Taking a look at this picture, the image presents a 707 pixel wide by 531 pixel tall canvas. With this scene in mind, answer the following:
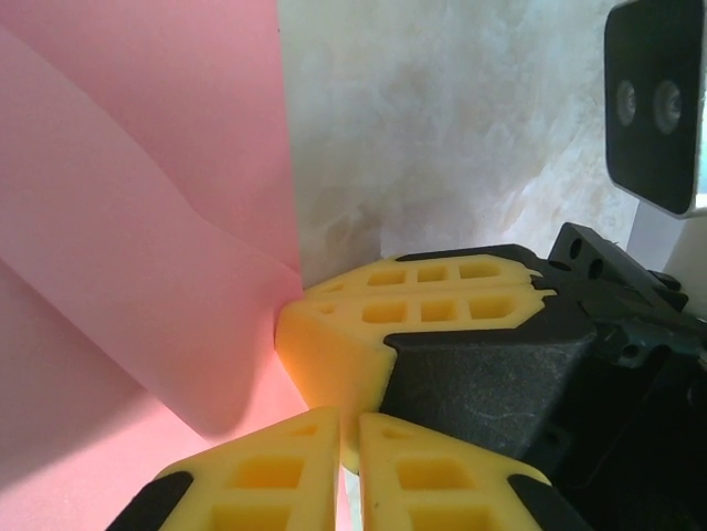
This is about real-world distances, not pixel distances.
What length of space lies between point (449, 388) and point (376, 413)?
0.050 ft

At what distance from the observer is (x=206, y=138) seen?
86mm

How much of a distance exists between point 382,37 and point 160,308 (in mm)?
89

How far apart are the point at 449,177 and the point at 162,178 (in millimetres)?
107

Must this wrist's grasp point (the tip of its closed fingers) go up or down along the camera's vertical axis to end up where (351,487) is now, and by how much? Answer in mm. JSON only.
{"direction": "down", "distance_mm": 51}

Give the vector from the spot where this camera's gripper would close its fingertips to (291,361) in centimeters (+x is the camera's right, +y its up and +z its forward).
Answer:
(-1.5, 1.2, 1.4)

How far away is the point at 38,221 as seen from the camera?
0.07 m

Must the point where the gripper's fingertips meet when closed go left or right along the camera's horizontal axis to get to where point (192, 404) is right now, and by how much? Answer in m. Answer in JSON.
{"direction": "left", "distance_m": 0.036}

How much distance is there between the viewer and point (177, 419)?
0.10m

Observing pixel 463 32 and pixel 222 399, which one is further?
pixel 463 32

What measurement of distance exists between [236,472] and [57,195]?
5.3 cm

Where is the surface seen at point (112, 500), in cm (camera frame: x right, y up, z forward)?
(-5.1, -5.0, 9.4)

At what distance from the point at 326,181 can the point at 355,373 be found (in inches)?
2.06

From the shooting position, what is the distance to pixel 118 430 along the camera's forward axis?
0.298 feet

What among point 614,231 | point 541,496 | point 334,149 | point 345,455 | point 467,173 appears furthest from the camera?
point 614,231

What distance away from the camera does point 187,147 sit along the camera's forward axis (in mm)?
84

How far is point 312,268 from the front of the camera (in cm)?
12.0

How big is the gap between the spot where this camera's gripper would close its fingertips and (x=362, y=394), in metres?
0.01

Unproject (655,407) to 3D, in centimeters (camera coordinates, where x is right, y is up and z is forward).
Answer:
(5.7, -2.5, 7.9)

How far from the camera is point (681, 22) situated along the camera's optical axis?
2.91 inches

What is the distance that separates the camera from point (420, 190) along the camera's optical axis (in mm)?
147

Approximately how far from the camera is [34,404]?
77 millimetres

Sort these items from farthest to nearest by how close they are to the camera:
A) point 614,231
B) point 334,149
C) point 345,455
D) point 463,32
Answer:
point 614,231 > point 463,32 > point 334,149 > point 345,455

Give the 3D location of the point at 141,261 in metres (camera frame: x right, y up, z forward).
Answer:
(-0.038, 0.001, 0.081)

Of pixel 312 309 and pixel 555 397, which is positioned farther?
pixel 312 309

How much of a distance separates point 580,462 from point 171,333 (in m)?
0.09

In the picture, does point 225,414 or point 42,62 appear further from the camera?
point 225,414
